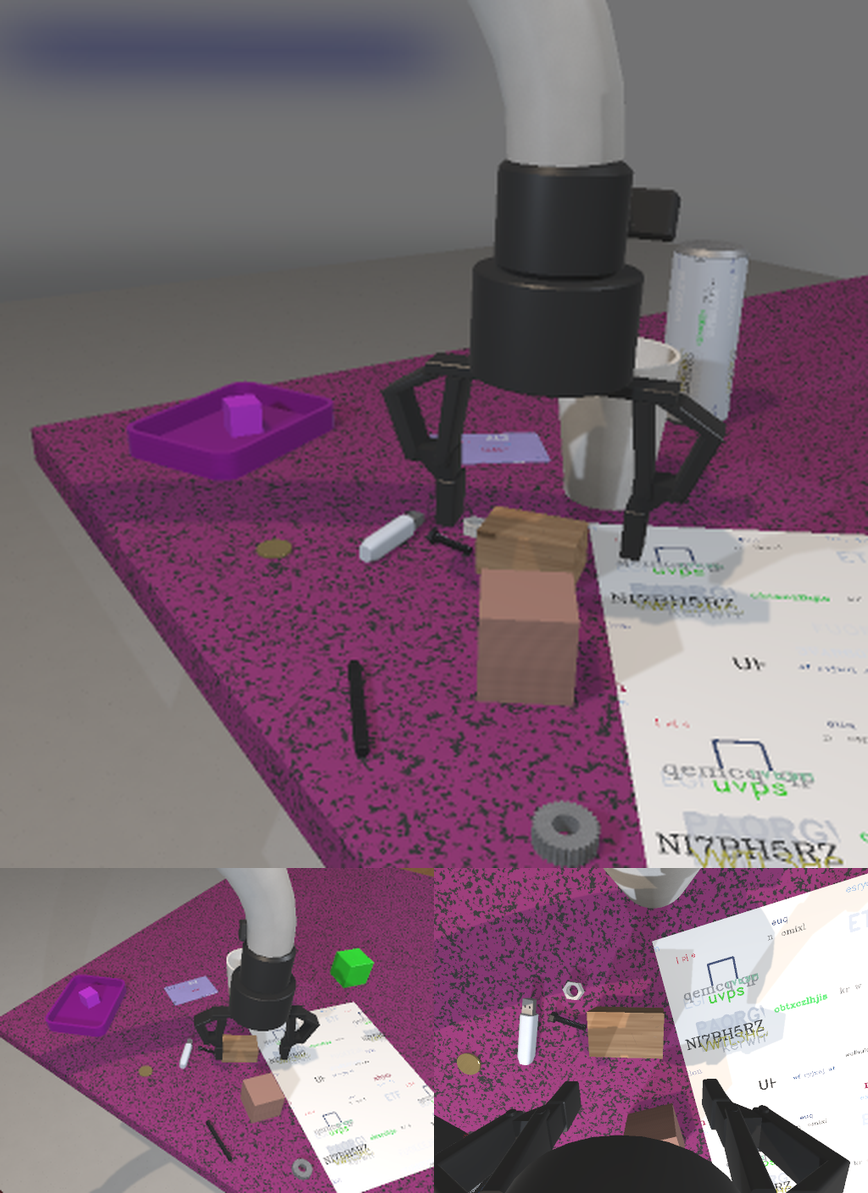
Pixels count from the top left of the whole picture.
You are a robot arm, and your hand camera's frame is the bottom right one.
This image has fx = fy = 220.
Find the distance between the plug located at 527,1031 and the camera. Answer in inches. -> 6.6
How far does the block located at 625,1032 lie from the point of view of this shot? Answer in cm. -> 15.3
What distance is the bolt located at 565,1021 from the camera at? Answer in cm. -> 17.2
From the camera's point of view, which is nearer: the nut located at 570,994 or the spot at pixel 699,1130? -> nut located at 570,994
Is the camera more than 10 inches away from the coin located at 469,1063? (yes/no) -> No.
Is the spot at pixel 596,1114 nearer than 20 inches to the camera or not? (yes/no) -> Yes.
